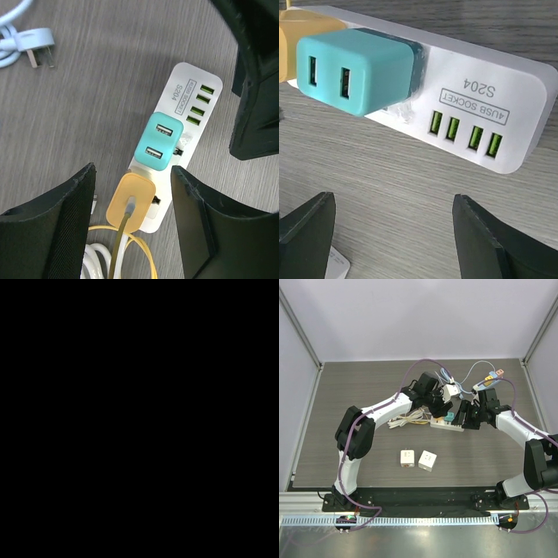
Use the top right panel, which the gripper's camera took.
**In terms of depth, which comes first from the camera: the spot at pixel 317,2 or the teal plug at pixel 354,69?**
Going with the teal plug at pixel 354,69.

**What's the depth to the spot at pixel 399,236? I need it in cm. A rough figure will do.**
Maybe 25 centimetres.

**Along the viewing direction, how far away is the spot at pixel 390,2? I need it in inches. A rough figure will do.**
8 inches from the camera.

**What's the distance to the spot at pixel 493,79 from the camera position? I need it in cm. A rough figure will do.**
Roughly 15 centimetres.

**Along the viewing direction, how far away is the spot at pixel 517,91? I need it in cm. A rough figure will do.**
The depth is 15 centimetres.

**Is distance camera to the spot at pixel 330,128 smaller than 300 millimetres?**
Yes

